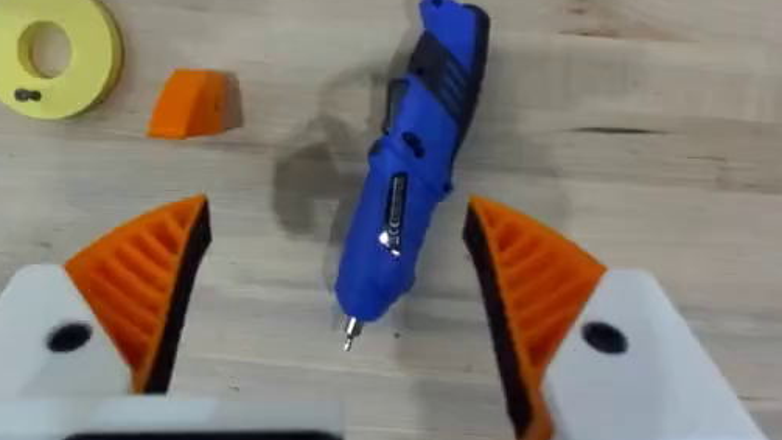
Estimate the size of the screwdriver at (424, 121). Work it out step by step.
Real span ≈ 20.5 cm
Edge pixels: (363, 326), (460, 3)
Apparent span = √((460 - 363)² + (326 - 3)²) = 337 px
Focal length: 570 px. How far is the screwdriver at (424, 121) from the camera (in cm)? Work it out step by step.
Distance from the camera = focal length · real span / apparent span = 570 · 20.5 / 337 = 34.7 cm
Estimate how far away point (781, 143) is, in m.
0.366
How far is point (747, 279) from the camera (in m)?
0.377
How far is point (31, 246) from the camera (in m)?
0.401
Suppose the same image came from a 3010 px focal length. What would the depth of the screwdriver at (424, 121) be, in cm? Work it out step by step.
Distance from the camera = focal length · real span / apparent span = 3010 · 20.5 / 337 = 183.1 cm
